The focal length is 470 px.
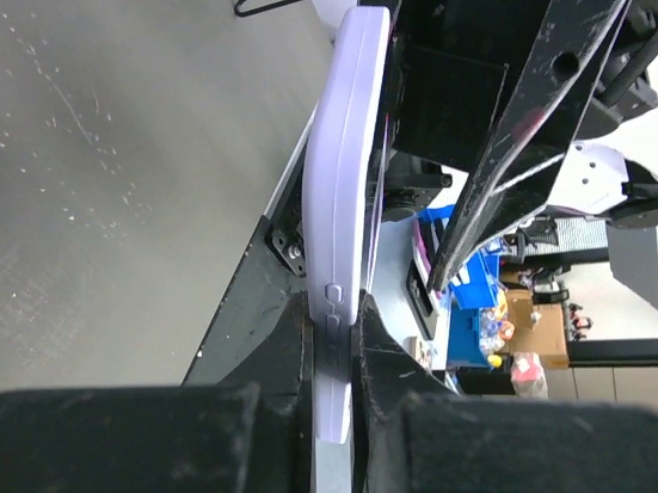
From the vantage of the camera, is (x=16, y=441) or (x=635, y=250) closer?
(x=16, y=441)

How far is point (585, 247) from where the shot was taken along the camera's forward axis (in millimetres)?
4237

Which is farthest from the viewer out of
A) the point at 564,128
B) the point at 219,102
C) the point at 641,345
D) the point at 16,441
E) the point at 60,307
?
the point at 641,345

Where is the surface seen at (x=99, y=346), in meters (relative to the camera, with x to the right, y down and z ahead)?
(-0.139, 0.061, 0.282)

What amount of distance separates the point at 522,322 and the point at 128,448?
4251mm

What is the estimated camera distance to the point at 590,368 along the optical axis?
12.976 ft

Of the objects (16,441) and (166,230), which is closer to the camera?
(16,441)

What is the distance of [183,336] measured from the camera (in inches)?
13.49

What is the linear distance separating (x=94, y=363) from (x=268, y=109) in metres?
0.302

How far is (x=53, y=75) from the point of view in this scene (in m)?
0.275

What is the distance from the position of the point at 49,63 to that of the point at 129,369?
0.193 m

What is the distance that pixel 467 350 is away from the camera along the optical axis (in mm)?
2794

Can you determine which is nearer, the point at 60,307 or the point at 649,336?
the point at 60,307

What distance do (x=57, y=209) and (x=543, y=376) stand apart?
4.058m

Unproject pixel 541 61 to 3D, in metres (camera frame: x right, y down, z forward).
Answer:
(0.067, -0.059, 0.146)

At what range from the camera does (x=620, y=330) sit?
4534 millimetres

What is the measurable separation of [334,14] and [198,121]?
0.374 m

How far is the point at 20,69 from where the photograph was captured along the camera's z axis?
259 mm

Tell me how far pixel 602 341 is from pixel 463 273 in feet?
12.330

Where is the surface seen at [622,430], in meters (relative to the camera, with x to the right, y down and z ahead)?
(0.020, 0.013, 0.032)

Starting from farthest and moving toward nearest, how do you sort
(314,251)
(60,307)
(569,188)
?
(569,188) → (60,307) → (314,251)

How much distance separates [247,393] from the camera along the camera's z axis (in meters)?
0.035

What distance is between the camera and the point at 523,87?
0.485 feet
